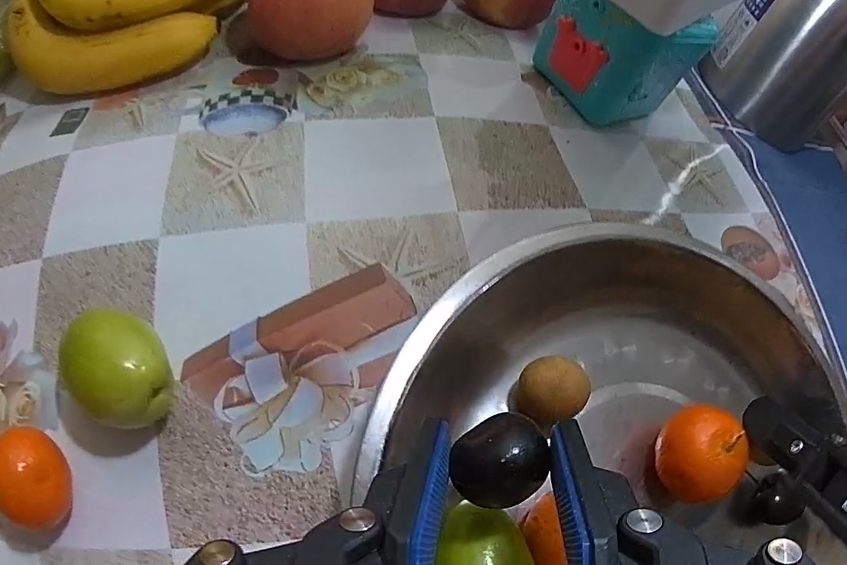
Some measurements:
[request] Would a gripper starting at the right edge of the image have less or more risk of hitting the green fruit at (114, 368) than one at the left edge?
1: more
2: less
[reply] 2
[request] Stretching a string straight from the camera to each, which of the orange at (700, 443) or the green fruit at (114, 368) needs more string?
1: the orange
2: the green fruit
[reply] 1
[request] If a sheet slid horizontally across the camera's lens and covered the dark fruit at (501, 461) before the green fruit at (114, 368), which side did it come in from, left or right?
1: left
2: right
[reply] 2
[request] If the camera may only move in a straight line, which of the green fruit at (114, 368) or the orange at (700, 443) is the longer trip to bump?
1: the green fruit
2: the orange
[reply] 2
[request] Which direction, left or right, is a sideways-moving arm going if it passes over the orange at (700, 443) before the dark fruit at (501, 461)?
1: right
2: left
[reply] 2
